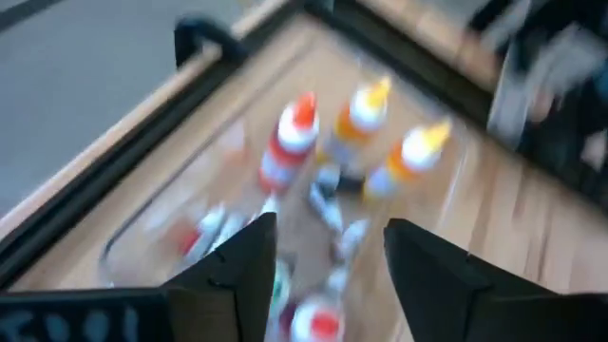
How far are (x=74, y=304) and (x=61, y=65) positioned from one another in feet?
4.738

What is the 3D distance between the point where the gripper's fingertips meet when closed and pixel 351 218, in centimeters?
18.5

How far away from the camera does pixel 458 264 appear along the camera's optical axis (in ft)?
0.228

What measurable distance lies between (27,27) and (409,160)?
5.006ft

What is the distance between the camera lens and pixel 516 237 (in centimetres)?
34.2

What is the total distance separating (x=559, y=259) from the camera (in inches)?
13.72

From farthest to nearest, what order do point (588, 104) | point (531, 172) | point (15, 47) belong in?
point (15, 47)
point (531, 172)
point (588, 104)

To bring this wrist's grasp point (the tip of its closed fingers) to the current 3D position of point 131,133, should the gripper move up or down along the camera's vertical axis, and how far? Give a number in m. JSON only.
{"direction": "up", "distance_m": 0.053}

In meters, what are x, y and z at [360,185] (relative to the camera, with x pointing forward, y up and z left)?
(0.296, -0.010, -0.052)

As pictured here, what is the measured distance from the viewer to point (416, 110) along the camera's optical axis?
1.252ft

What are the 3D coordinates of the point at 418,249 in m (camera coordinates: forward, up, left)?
(0.081, -0.020, -0.030)

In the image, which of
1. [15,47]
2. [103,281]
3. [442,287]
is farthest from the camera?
[15,47]

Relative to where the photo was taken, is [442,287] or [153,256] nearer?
[442,287]

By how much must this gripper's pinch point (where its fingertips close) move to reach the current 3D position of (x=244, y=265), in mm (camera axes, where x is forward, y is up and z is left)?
(-42, -1, 24)

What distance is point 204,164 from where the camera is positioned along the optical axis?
268 millimetres

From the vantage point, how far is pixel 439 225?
0.318 meters

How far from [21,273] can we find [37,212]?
0.131 ft

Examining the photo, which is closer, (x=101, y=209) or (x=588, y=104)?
(x=101, y=209)

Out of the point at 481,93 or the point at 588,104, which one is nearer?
the point at 588,104

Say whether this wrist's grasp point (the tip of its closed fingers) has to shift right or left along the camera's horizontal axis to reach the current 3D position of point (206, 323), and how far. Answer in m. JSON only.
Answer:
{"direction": "left", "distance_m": 0.025}

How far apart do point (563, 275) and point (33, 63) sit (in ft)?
5.077

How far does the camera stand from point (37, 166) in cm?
95.4

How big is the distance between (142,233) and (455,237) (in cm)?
29.2

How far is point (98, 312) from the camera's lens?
0.035 meters

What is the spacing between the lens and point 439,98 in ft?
1.324

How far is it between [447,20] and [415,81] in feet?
0.548

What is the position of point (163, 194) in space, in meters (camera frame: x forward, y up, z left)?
(0.247, -0.015, 0.115)
